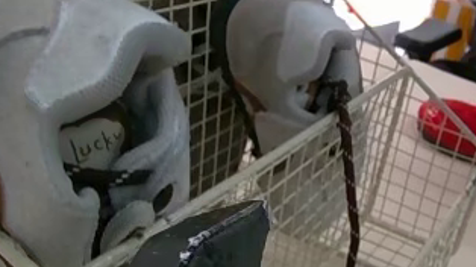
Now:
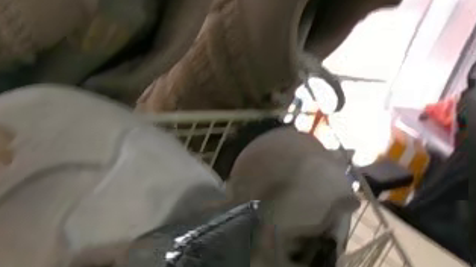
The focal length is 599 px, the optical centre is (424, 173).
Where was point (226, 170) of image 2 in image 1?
[222, 42]
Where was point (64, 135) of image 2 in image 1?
[5, 10]
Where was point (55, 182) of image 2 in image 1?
[8, 53]
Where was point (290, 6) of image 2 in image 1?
out of view
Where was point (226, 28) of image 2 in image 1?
out of view
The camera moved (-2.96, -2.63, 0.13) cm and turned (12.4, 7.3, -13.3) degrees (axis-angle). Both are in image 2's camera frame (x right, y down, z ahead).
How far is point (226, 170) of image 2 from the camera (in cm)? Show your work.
Match in image 1: (222, 42)
Lens distortion: small
Without the rotation = (222, 42) rotated by (-12.4, -7.3, 13.3) degrees = (163, 117)
Shift in x = 163 - 226 = -63 px
Pixels from centre = 163 - 424 = -261 px
Depth = (focal length * move right - pixels from centre * move ahead) / shift = (599 * (-2.96) - (-261) * 0.13) / (-63) = (-1773.04 - (-33.93)) / (-63) = -1739.11 / (-63) = 27.6 cm
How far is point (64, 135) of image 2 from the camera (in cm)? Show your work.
Match in image 1: (5, 10)
Lens distortion: too large to triangulate
Estimated depth ≈ 14.2 cm
